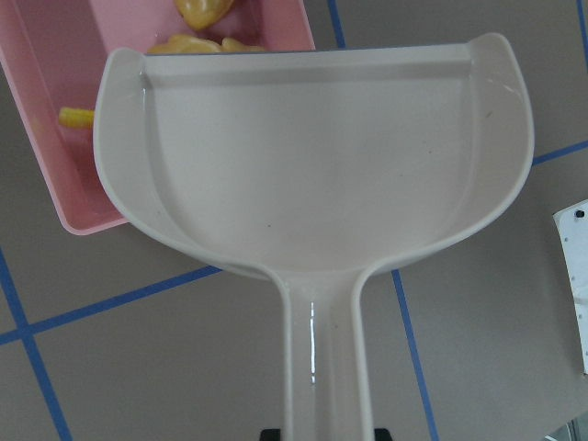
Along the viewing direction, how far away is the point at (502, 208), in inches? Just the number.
6.9

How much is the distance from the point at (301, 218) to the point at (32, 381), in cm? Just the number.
35.0

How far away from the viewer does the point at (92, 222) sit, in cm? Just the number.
36.7

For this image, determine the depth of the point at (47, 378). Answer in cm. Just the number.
41.2

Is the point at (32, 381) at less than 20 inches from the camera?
yes

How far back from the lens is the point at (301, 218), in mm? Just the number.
225

